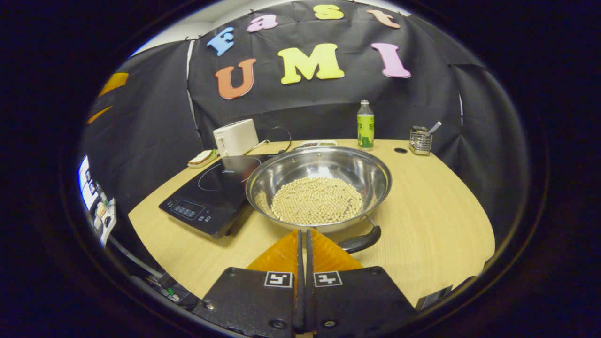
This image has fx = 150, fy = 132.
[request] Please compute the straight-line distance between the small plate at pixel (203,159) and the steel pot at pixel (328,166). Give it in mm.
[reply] That's roughly 564 mm.
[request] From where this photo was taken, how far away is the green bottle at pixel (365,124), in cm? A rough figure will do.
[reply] The depth is 48 cm.
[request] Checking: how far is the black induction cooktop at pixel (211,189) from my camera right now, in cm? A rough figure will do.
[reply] Its depth is about 31 cm.
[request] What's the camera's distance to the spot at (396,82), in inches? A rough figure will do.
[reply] I'd say 22 in.
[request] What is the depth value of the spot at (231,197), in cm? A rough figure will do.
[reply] About 28 cm from the camera.
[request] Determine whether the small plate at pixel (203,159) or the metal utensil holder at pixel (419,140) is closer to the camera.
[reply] Pretty sure it's the metal utensil holder.
